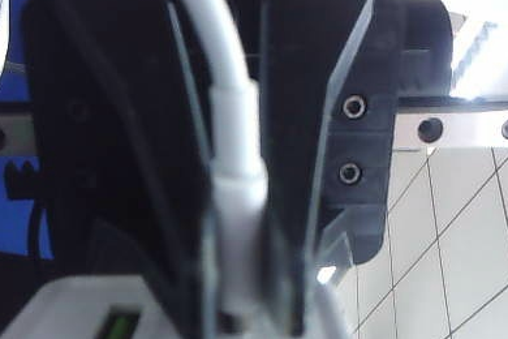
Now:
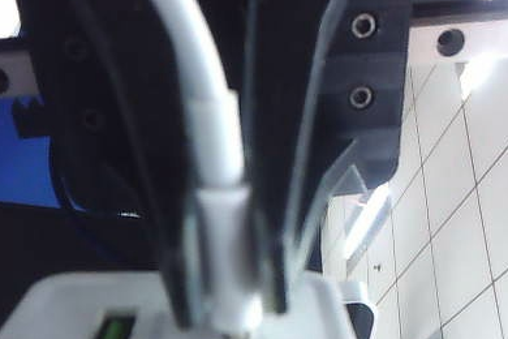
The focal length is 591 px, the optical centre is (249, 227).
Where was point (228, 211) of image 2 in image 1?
moved
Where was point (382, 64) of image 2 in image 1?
moved
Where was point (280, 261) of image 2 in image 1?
moved
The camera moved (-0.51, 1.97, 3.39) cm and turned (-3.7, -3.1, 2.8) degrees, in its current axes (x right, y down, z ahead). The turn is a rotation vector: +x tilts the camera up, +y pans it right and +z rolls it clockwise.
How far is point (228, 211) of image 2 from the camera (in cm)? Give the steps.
Same point in image 1: it moved, so can't triangulate
Estimated depth ≈ 8.5 cm
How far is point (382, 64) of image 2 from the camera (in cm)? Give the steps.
Same point in image 1: it moved, so can't triangulate
Estimated depth ≈ 13.1 cm
